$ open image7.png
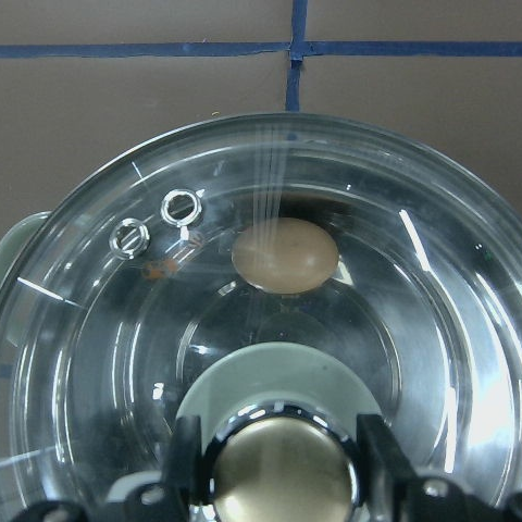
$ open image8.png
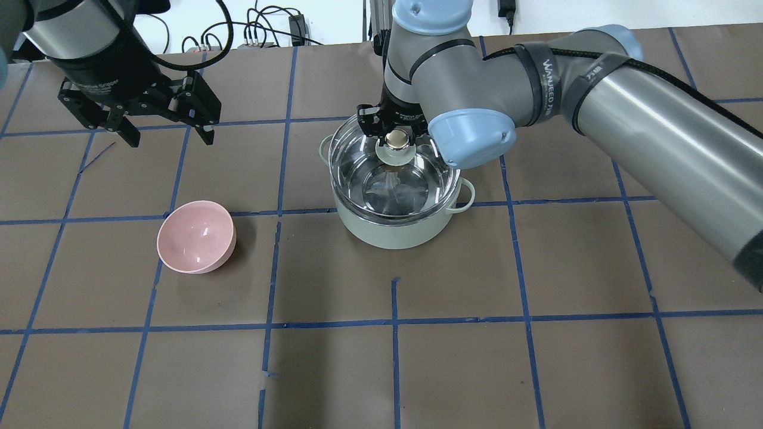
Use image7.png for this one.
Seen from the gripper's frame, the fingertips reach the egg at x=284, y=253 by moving 0 inches right, 2 inches up and 5 inches forward.
